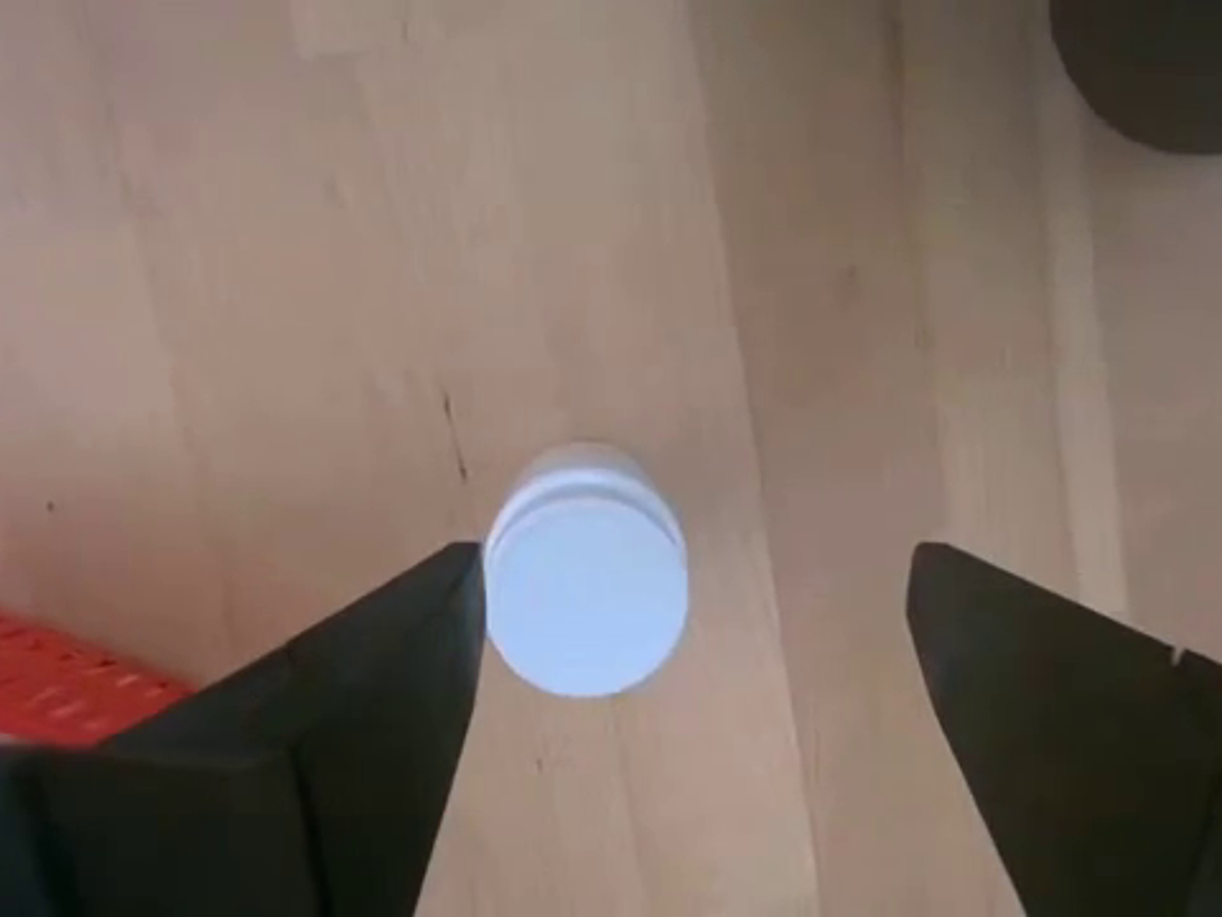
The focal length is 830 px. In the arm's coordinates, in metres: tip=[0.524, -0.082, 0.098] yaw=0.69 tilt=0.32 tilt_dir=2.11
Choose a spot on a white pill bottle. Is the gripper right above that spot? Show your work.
White pill bottle: pixel (586, 604)
Going straight down, the gripper lands at: (662, 563)
Offset right in the picture ≈ -0.013 m
Offset up in the picture ≈ -0.008 m
Picture right, in the arm's axes = (cos(yaw), sin(yaw)) = (cos(0.69), sin(0.69)) = (0.771, 0.637)
Picture up, in the arm's axes = (-sin(yaw), cos(yaw)) = (-0.637, 0.771)
Move = offset right × picture right + offset up × picture up = -0.013 × (0.771, 0.637) + (-0.008) × (-0.637, 0.771) = (-0.005, -0.014) m
Target = tip + move = (0.524, -0.082) + (-0.005, -0.014) = (0.519, -0.096) m
Distance to move = √((-0.005)² + (-0.014)²) = 0.015 m
Lined up (within 0.02 m)? 0.015 < 0.02, so yes
